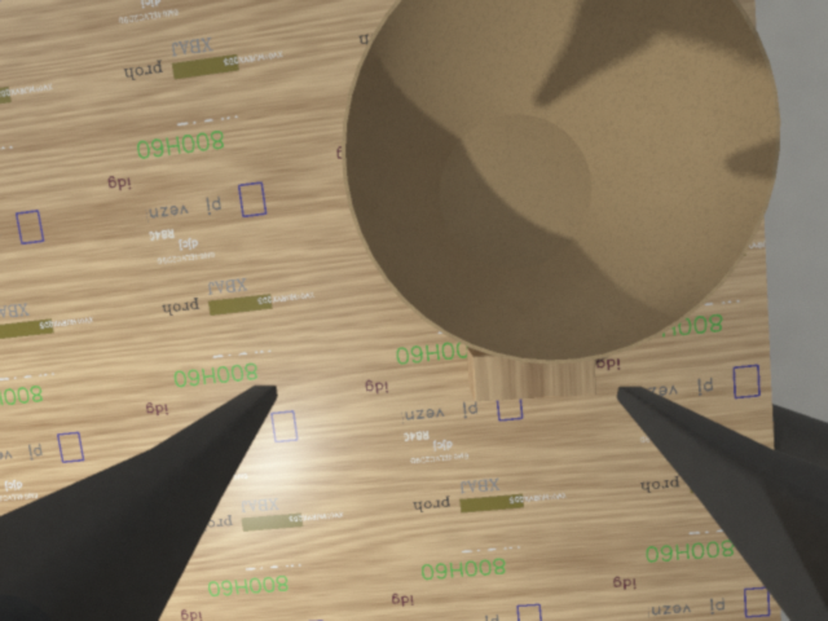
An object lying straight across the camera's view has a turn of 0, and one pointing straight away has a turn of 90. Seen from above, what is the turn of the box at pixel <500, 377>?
around 4°
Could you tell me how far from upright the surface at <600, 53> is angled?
around 37°
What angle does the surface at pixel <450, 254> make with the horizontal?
around 45°
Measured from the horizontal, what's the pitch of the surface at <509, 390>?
around 0°
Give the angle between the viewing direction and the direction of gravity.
around 5°
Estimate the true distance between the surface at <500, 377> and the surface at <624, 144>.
around 170 millimeters
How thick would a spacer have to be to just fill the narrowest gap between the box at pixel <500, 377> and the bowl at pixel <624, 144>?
around 22 millimeters
